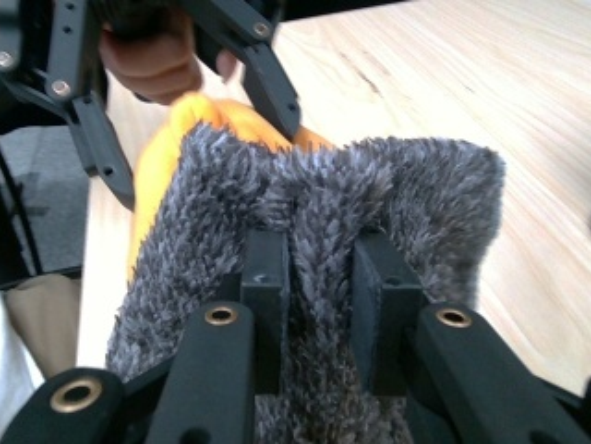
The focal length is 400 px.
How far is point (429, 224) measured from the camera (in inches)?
4.21

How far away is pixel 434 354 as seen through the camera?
2.55 inches

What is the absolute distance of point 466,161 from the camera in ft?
0.348

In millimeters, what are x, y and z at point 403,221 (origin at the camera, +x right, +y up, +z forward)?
(27, 0, 102)

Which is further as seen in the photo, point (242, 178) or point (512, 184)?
point (512, 184)

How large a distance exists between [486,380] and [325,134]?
0.301m

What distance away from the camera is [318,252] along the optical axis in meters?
0.090

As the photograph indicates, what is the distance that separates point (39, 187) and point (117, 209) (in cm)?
128.7

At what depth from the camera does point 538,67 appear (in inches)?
16.05

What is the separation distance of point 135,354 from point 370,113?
31.2 centimetres

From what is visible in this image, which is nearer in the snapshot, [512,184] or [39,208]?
[512,184]

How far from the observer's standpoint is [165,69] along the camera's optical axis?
0.656 feet

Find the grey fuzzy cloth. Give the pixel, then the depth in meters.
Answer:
(316, 222), 0.089 meters

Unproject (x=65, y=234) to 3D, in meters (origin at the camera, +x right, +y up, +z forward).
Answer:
(-0.698, -0.037, 1.174)

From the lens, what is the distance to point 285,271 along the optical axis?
8.0 cm

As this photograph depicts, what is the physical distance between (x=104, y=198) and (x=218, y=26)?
0.615 feet

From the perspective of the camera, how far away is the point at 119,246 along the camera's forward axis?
26.3 centimetres

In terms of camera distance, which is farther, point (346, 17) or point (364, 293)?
point (346, 17)
